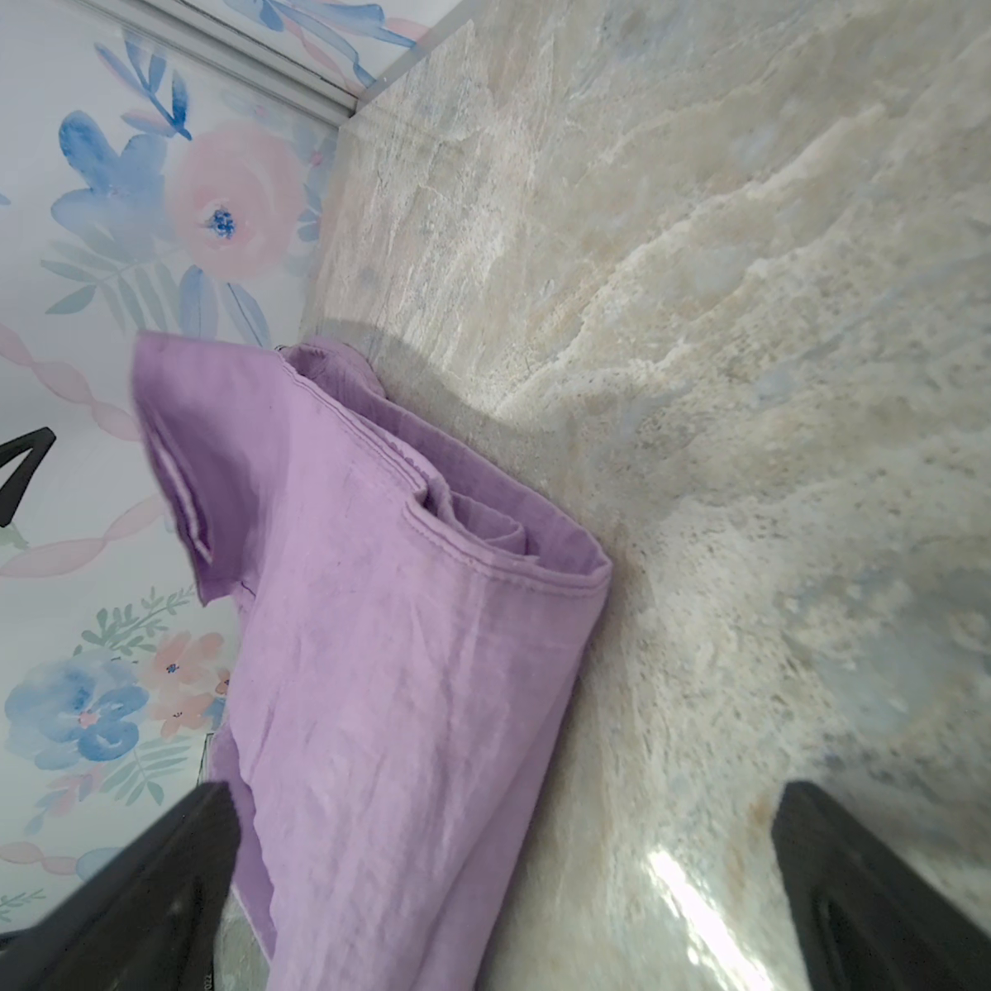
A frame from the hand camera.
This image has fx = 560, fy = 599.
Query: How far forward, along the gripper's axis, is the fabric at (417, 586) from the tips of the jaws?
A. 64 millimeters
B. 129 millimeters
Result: A. 64 millimeters
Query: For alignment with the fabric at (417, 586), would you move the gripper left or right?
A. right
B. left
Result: B. left
